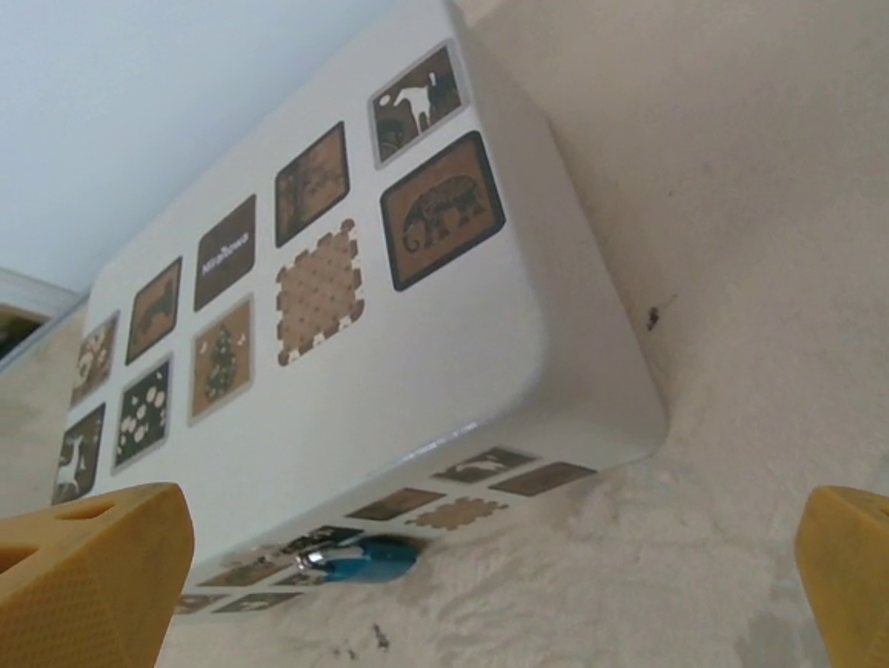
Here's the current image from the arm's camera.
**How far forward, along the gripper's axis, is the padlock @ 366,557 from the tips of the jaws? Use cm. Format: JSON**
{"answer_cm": 8}

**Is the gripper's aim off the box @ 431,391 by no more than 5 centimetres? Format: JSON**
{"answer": true}

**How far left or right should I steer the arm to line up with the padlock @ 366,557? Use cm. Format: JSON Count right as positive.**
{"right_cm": -4}

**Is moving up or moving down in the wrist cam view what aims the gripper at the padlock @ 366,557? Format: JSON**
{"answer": "down"}

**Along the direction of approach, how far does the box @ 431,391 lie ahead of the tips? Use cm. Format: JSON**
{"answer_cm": 6}

